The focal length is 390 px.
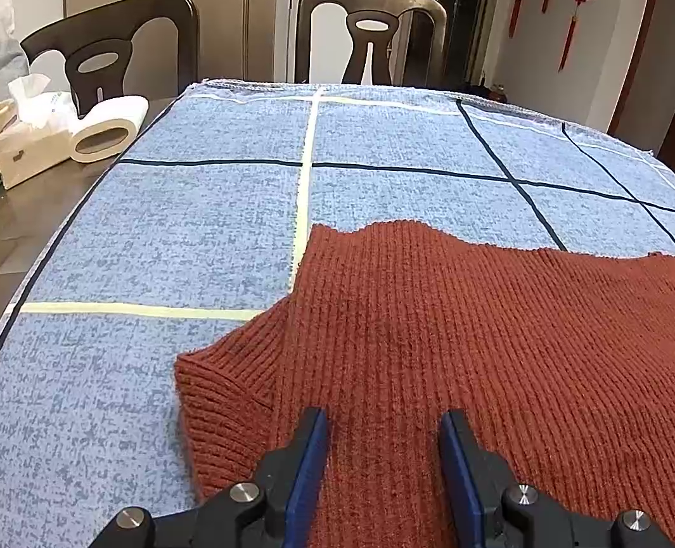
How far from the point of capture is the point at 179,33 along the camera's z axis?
56.2 cm

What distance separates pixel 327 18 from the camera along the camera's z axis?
92.8 cm

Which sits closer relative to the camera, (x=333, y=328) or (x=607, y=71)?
(x=333, y=328)

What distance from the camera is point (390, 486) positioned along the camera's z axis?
102mm

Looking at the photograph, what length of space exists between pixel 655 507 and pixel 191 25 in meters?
0.804

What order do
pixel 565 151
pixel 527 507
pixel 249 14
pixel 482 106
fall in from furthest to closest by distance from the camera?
pixel 249 14
pixel 482 106
pixel 565 151
pixel 527 507

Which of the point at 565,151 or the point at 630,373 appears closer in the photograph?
the point at 630,373

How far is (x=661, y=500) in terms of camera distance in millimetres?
84

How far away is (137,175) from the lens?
0.265 m

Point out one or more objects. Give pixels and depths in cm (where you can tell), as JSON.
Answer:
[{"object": "rust-red ribbed knit sweater", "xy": [513, 351], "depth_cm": 14.3}, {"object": "blue checked tablecloth", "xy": [146, 236], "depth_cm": 21.0}, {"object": "paper roll", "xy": [111, 135], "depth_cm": 33.2}, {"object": "tissue box", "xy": [31, 135]}]

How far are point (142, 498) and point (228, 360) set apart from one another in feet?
0.197

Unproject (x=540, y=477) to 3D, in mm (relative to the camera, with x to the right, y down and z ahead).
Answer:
(64, 65, 100)

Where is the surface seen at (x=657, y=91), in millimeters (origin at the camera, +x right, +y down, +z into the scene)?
(2237, -1441, 1890)

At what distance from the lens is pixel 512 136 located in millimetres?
384

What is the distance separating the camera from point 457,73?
10.738 ft

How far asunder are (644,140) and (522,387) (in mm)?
3164

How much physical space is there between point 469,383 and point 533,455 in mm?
35

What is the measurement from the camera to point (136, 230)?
215mm
